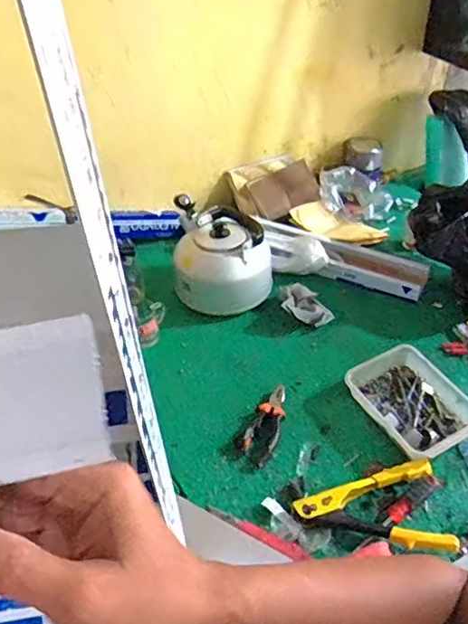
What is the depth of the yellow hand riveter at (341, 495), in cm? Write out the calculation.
Edge pixels: (292, 503), (460, 549)
Real size ≈ 27.8 cm
Size in pixels = √((460 - 292)² + (549 - 503)²) = 174 px
Focal length ≈ 530 px
Depth = focal length · real size / size in pixels = 530 · 27.8 / 174 = 84.7 cm
